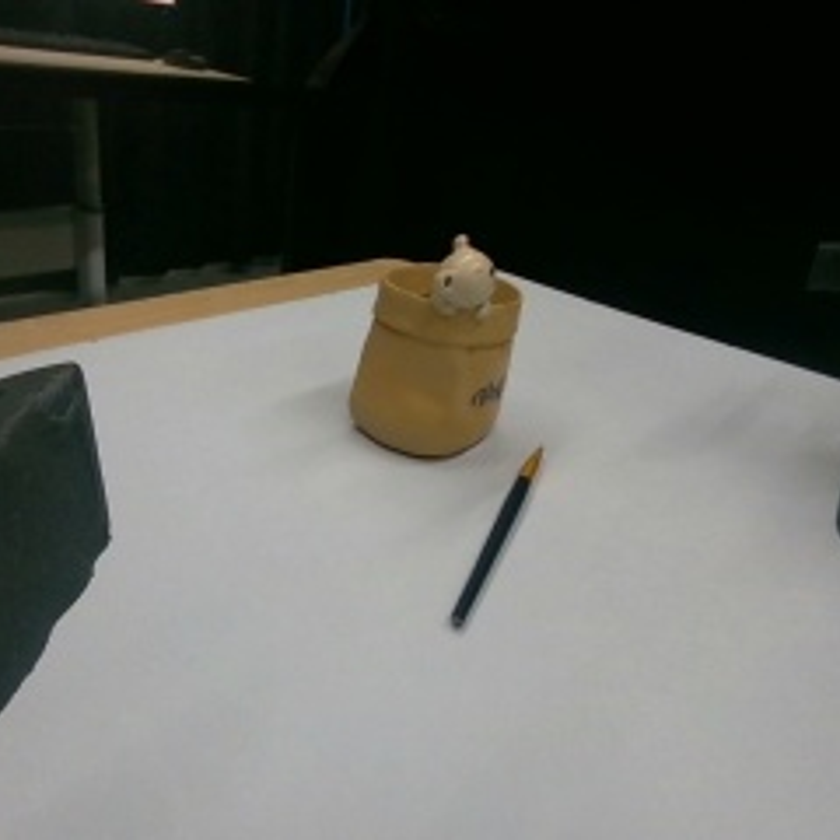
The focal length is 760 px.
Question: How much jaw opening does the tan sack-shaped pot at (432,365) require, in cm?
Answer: Approx. 7.1 centimeters

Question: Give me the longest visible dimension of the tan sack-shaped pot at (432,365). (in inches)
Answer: Approx. 4.2 inches

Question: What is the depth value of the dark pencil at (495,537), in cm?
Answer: Approx. 31.6 centimeters

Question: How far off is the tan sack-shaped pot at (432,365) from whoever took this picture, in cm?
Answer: Approx. 35.6 centimeters

